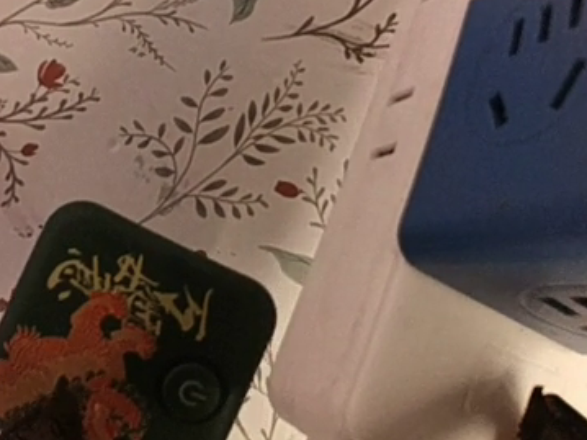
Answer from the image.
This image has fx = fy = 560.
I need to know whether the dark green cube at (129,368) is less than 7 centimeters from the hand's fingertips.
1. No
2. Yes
2

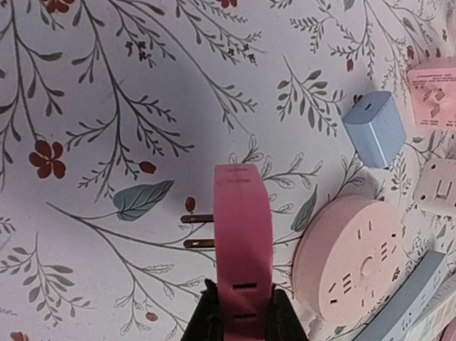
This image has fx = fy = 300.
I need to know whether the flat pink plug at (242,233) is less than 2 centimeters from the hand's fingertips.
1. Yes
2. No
2

